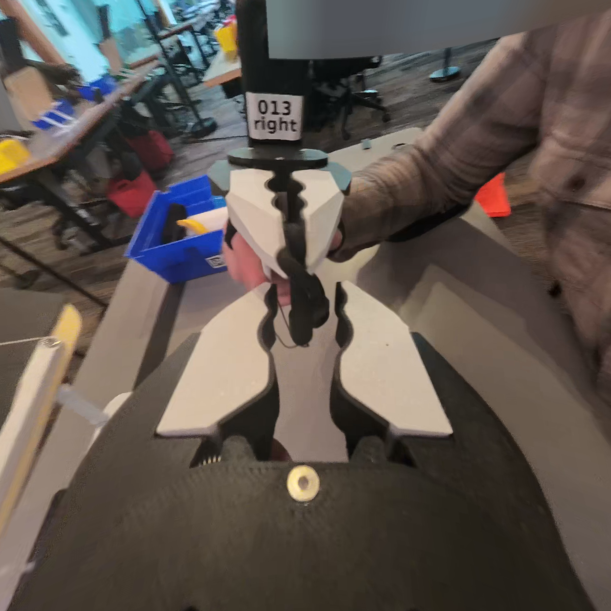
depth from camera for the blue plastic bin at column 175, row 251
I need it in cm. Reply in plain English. Relative to the camera, the blue plastic bin at column 175, row 251 sits at a depth of 45.5 cm.
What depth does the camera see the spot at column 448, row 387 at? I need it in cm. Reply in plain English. Seen from the camera, the spot at column 448, row 387 lies at a depth of 7.2 cm.
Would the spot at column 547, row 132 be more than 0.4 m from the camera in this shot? no
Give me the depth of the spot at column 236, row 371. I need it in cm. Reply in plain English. From the lens, the spot at column 236, row 371 is about 7.7 cm away.
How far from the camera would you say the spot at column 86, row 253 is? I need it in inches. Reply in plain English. The spot at column 86, row 253 appears at a camera distance of 91.5 in.
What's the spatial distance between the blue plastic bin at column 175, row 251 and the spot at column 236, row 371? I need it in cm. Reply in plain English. The blue plastic bin at column 175, row 251 and the spot at column 236, row 371 sit about 44.8 cm from each other.
